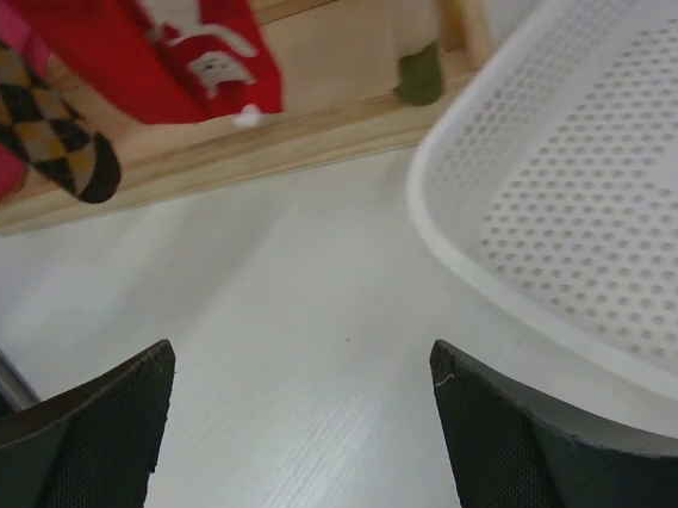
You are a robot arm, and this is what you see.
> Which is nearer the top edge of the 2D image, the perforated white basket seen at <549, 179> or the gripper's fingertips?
The perforated white basket seen at <549, 179> is nearer the top of the 2D image than the gripper's fingertips.
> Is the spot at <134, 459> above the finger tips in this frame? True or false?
False.
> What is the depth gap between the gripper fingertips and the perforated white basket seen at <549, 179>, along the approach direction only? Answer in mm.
That'd be 205 millimetres.
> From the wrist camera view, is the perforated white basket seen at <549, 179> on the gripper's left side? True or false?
false
